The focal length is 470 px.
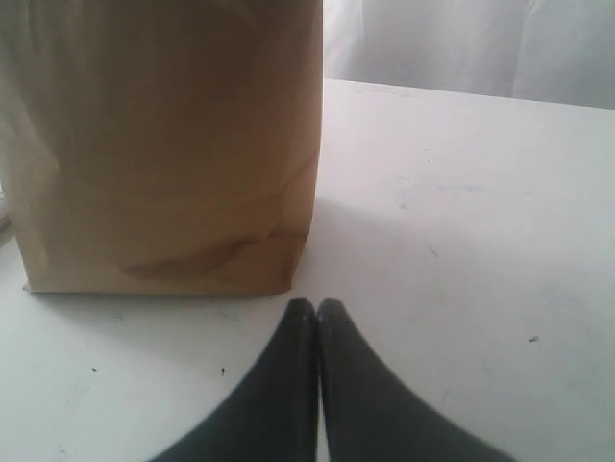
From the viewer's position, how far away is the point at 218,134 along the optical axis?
252 mm

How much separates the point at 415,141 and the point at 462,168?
0.075 metres

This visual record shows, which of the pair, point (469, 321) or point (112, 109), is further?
point (469, 321)

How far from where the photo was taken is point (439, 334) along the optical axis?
0.331 m

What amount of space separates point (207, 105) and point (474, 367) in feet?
0.761

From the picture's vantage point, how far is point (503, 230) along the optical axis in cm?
42.3

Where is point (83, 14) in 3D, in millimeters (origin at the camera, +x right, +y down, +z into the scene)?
(-101, -88, 216)

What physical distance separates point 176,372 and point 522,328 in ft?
0.779

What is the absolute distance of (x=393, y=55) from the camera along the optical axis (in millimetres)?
771

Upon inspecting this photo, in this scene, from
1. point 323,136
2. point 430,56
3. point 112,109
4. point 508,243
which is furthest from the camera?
point 430,56

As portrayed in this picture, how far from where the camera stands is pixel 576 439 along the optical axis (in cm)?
26.8

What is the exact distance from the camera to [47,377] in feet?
1.016

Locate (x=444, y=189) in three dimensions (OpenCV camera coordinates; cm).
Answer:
(13.9, -2.2, 48.0)

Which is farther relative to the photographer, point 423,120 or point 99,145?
point 423,120

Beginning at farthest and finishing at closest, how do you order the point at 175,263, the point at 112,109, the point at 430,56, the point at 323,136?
the point at 430,56 > the point at 323,136 > the point at 175,263 > the point at 112,109

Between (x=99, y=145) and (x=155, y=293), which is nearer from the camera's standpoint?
(x=99, y=145)

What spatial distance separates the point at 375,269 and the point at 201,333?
145 mm

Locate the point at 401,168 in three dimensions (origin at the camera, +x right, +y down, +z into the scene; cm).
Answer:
(10.3, -4.5, 51.7)

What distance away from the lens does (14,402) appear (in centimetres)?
29.5

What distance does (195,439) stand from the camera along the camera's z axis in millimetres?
66

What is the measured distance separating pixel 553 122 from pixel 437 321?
1.244ft

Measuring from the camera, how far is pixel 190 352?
0.323 m

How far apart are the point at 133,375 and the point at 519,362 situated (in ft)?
0.823
